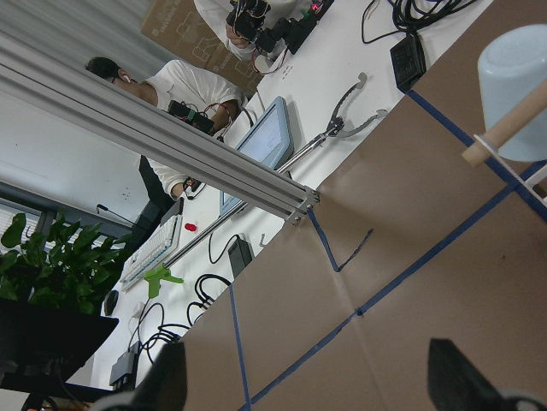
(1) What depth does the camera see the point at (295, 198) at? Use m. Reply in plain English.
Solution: Looking through the camera, the point at (295, 198) is about 0.643 m away.
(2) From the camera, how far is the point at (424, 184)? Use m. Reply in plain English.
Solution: The depth of the point at (424, 184) is 0.505 m.
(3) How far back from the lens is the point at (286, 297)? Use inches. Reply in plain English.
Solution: In this image, the depth of the point at (286, 297) is roughly 25.1 in.
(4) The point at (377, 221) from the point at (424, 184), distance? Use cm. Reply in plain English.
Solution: The straight-line distance between the point at (377, 221) and the point at (424, 184) is 8.0 cm.
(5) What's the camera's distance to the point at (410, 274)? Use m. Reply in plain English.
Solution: The z-distance from the camera to the point at (410, 274) is 0.473 m.
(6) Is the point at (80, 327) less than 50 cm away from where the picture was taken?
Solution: no
